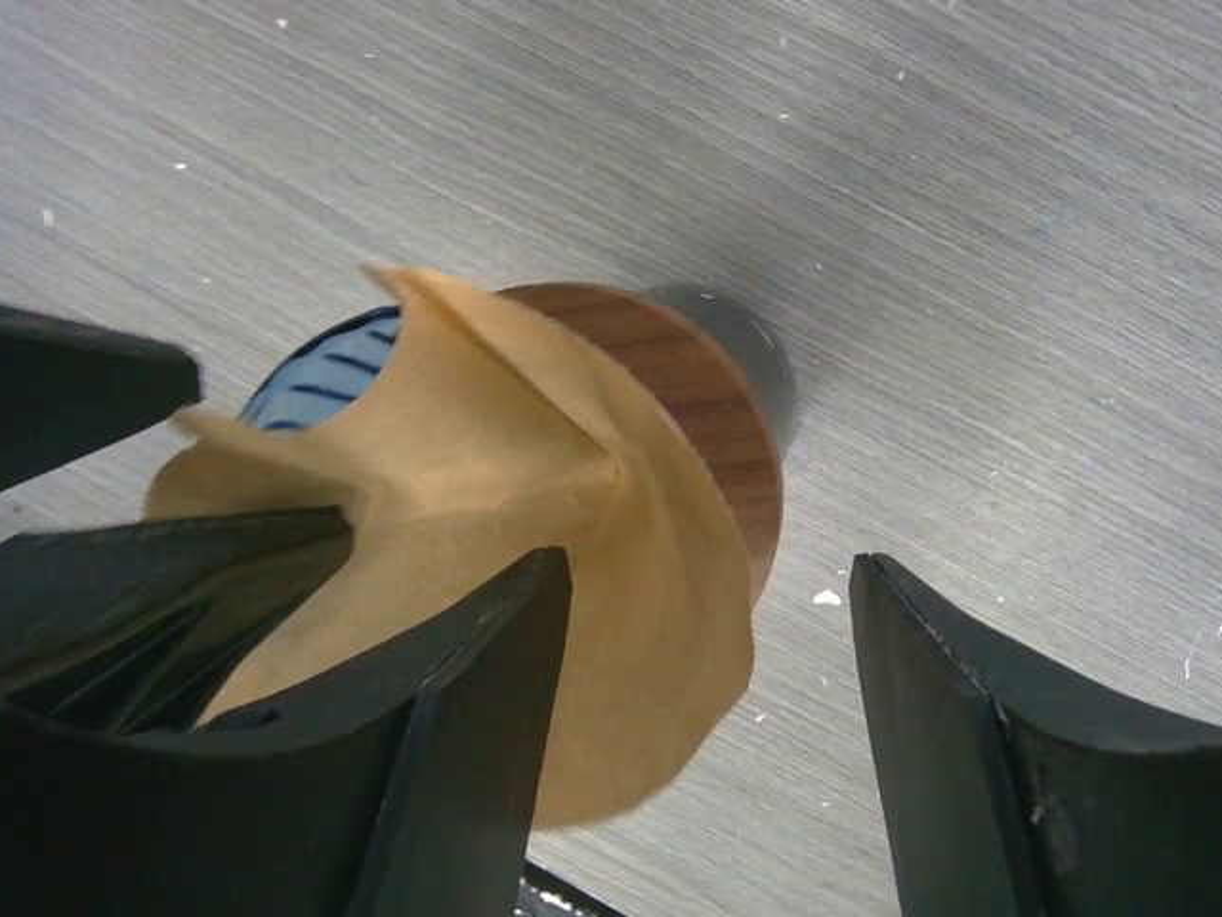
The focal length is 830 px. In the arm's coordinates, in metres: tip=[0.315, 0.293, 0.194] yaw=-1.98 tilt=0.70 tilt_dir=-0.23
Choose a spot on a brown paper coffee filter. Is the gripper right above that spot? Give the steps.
Brown paper coffee filter: at (503, 449)
Where the gripper would land: (704, 568)
Error right in the picture ≈ -0.033 m
Error up in the picture ≈ 0.023 m
Picture right, in the arm's axes = (cos(yaw), sin(yaw)) = (cos(-1.98), sin(-1.98)) = (-0.398, -0.917)
Picture up, in the arm's axes = (-sin(yaw), cos(yaw)) = (0.917, -0.398)
Move = error right × picture right + error up × picture up = -0.033 × (-0.398, -0.917) + 0.023 × (0.917, -0.398) = (0.034, 0.021) m
Target = tip + move = (0.315, 0.293) + (0.034, 0.021) = (0.349, 0.314) m
Length of the move = √(0.034² + 0.021²) = 0.040 m
Lined up (within 0.02 m)? 0.040 ≥ 0.02, so no
